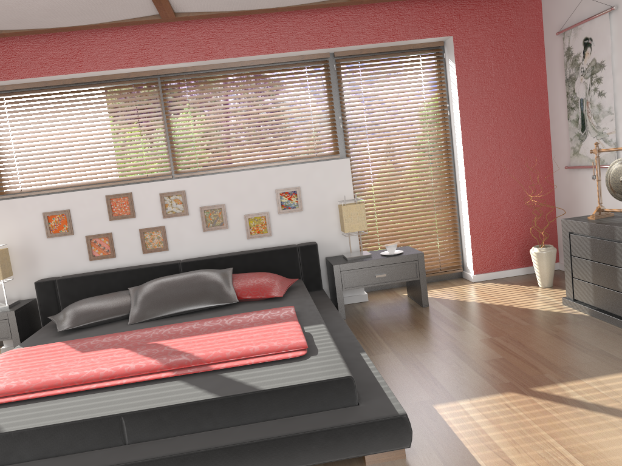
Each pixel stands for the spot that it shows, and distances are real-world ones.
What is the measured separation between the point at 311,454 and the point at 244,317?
123 cm

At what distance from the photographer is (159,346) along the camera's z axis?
2.72 meters

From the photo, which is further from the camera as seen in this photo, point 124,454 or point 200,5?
point 200,5

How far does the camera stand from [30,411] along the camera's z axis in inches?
87.3

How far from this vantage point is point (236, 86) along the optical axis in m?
4.55

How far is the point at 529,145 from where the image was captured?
4657 mm

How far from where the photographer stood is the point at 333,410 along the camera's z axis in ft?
7.08

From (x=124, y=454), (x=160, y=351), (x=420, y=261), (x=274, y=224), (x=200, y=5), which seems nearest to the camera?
(x=124, y=454)

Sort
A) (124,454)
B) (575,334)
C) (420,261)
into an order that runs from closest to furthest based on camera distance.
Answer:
(124,454) < (575,334) < (420,261)

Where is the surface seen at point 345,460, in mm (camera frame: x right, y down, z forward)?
(136, 899, 2130)

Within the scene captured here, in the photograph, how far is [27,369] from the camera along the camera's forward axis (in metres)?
2.61

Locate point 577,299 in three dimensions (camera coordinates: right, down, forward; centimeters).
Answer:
(179, 45, 362)

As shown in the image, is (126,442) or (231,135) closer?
(126,442)

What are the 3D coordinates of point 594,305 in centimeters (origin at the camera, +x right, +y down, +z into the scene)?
(181, 46, 345)

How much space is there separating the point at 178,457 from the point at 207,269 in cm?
228

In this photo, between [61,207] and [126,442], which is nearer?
[126,442]

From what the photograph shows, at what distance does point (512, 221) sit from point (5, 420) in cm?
402

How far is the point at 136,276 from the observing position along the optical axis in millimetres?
4102

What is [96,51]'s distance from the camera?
13.7ft

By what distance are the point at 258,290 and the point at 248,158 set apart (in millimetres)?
1403

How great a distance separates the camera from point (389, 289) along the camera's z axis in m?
4.84

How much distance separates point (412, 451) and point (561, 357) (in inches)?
47.3

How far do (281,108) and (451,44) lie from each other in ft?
5.01
